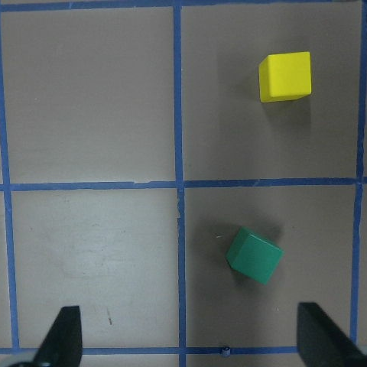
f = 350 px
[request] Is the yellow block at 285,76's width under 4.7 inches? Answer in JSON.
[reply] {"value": true}
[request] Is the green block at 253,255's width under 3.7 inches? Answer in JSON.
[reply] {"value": true}
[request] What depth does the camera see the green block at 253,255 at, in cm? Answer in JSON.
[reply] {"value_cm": 43.4}
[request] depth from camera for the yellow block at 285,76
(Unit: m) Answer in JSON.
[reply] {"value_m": 0.416}
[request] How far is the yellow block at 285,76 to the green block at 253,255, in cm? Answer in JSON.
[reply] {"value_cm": 21.7}
